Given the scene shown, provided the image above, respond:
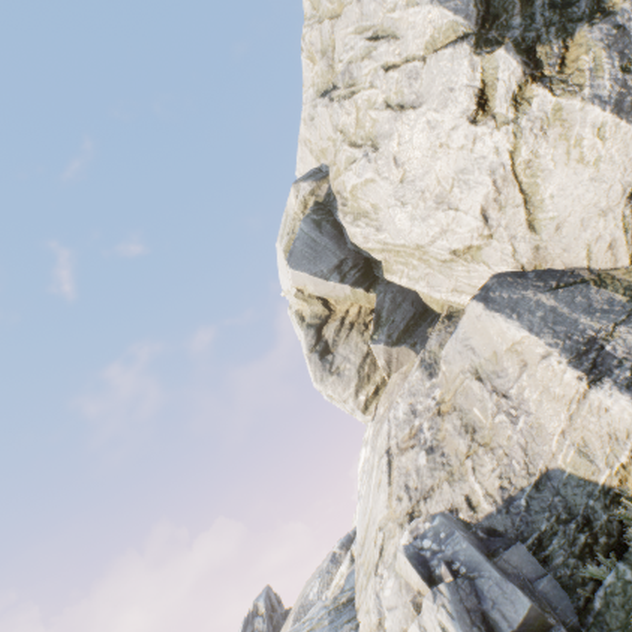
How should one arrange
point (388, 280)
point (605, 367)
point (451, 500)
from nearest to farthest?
point (605, 367) < point (451, 500) < point (388, 280)

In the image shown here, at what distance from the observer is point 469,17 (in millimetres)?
9640

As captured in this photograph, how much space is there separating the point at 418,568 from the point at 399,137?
9.54 metres

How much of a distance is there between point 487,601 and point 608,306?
16.7 feet

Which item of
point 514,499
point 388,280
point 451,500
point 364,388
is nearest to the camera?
point 514,499

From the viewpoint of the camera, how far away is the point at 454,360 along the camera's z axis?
11.8 m

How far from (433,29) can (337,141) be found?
571 centimetres

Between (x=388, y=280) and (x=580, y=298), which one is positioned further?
(x=388, y=280)

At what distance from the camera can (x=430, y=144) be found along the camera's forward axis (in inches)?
447

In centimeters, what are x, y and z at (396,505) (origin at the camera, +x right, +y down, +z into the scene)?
(185, 430, 1189)

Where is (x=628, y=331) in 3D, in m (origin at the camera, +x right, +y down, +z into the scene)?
(4.94, 0.18, 7.96)

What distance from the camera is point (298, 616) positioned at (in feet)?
56.3

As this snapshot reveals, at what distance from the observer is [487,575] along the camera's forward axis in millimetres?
7187

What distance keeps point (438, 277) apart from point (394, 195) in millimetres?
2593

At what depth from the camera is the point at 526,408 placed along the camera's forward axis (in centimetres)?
907

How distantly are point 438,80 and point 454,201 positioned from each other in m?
2.80

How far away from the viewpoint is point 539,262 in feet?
34.5

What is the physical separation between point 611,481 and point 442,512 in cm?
265

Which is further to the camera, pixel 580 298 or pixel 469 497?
pixel 469 497

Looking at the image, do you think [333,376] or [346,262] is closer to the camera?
[346,262]

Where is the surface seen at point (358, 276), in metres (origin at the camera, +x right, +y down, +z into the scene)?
(1.49, -1.49, 16.77)

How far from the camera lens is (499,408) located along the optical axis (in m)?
9.85

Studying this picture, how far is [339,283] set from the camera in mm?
16687
